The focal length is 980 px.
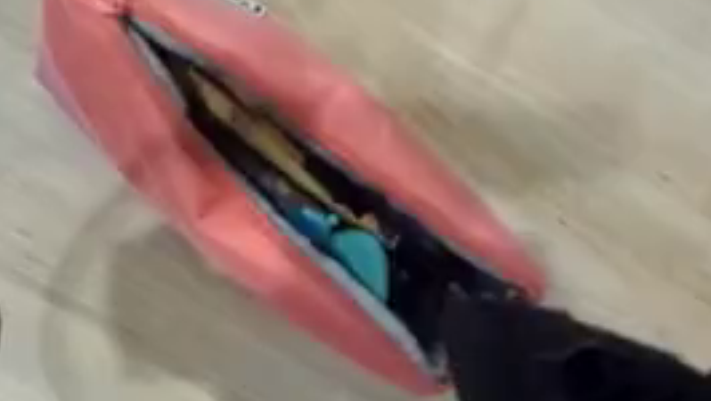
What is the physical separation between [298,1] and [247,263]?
0.445 feet

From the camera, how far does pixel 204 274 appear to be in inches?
17.09

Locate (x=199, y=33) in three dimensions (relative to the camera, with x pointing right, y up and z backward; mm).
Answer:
(-55, 58, -339)

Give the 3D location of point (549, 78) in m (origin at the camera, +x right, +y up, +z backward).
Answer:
(0.084, 0.053, -0.455)

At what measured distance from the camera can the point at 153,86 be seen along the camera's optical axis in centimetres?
34.0

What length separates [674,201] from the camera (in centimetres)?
46.8

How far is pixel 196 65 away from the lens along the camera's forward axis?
379 mm

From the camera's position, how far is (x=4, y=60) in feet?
1.358

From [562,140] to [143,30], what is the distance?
207 mm

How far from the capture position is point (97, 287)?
0.427 meters

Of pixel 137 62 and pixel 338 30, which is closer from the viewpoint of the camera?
pixel 137 62

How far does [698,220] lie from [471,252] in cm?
15.5

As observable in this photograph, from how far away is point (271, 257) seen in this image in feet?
1.167

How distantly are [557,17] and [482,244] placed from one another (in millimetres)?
139

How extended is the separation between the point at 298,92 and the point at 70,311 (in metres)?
0.157

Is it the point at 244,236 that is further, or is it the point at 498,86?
the point at 498,86

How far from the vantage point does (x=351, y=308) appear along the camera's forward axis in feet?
1.182

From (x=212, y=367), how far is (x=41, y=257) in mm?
92

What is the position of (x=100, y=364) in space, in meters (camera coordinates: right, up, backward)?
(-0.115, -0.074, -0.429)

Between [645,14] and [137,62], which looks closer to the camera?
[137,62]

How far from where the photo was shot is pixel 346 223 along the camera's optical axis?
0.413 m
